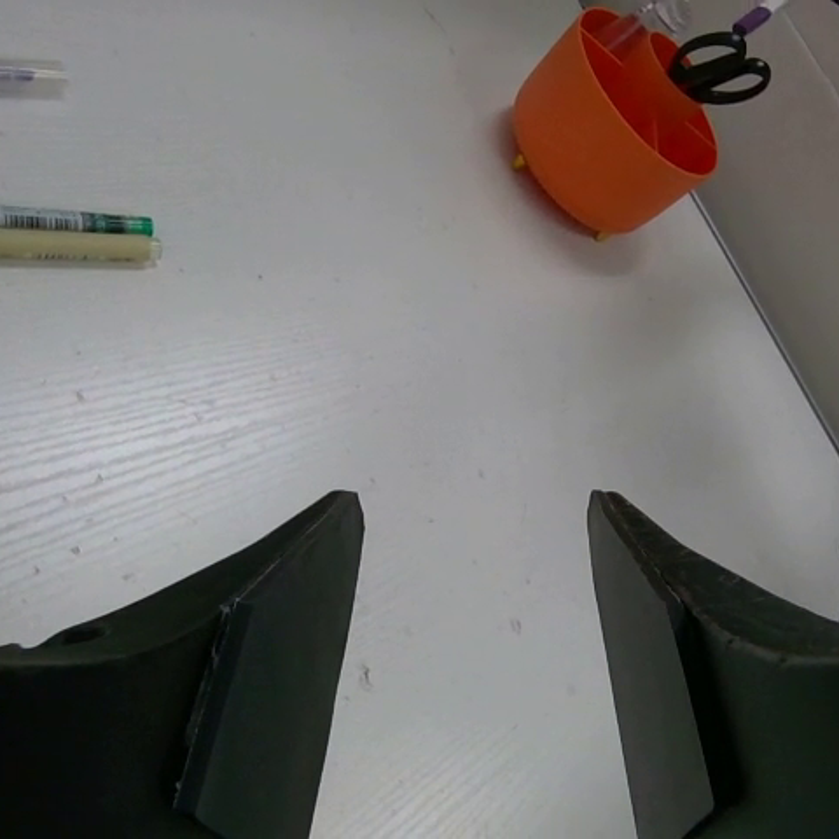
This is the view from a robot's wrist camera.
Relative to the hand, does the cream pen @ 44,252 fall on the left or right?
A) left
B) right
A) left
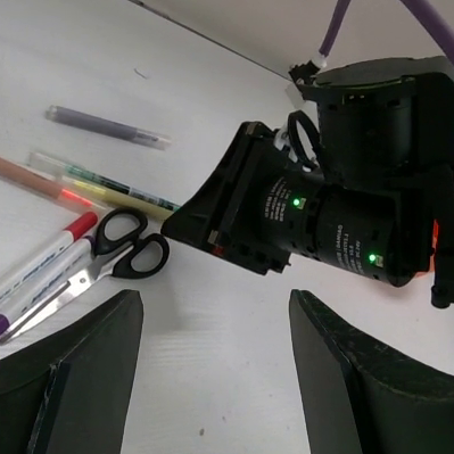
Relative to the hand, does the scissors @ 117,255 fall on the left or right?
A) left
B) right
A) left
